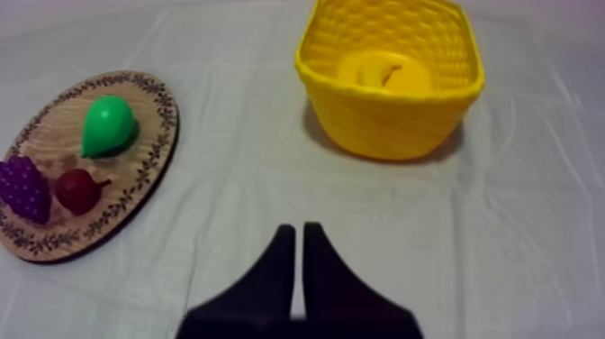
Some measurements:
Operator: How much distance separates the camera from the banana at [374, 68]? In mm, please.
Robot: 444 millimetres
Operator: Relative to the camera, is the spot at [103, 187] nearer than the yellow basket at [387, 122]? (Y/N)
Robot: N
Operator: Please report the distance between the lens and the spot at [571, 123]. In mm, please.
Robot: 392 millimetres
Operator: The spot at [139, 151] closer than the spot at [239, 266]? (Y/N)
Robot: N
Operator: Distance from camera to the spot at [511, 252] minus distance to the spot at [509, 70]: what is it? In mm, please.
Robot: -164 millimetres
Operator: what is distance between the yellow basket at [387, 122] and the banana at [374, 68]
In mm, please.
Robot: 174 millimetres
